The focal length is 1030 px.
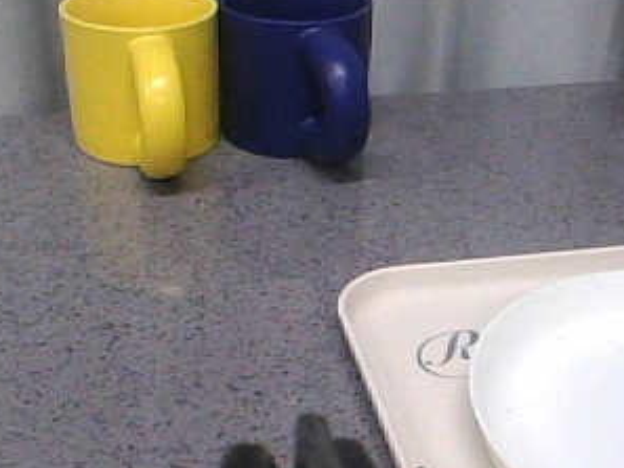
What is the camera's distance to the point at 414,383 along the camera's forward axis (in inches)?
16.07

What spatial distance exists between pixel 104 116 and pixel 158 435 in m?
0.246

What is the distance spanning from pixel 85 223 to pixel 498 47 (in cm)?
31.6

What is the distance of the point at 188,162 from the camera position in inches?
23.22

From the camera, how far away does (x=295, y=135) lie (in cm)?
58.7

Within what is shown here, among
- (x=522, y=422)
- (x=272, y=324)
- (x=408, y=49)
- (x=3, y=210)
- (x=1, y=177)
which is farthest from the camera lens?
(x=408, y=49)

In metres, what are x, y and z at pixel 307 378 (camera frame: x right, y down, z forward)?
(-0.002, 0.058, 0.411)

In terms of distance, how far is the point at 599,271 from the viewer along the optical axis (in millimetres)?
449

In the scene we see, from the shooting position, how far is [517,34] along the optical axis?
2.261 feet

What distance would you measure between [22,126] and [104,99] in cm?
9.2

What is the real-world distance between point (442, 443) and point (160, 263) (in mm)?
178

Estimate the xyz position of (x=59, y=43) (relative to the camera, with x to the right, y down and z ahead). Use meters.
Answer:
(-0.160, -0.121, 0.659)

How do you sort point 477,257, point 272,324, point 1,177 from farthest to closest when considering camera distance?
point 1,177 > point 477,257 > point 272,324

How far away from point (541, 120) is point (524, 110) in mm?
18

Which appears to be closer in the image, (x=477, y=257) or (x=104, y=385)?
(x=104, y=385)

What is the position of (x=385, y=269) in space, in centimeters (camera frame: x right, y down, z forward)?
(3.3, 1.6, 46.4)

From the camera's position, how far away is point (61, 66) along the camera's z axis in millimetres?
660

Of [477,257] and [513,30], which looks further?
[513,30]

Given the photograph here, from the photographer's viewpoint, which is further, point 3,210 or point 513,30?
point 513,30

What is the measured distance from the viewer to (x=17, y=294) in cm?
46.4

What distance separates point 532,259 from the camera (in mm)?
477

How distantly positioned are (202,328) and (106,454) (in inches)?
3.44

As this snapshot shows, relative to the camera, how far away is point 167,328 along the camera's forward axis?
44.2 cm
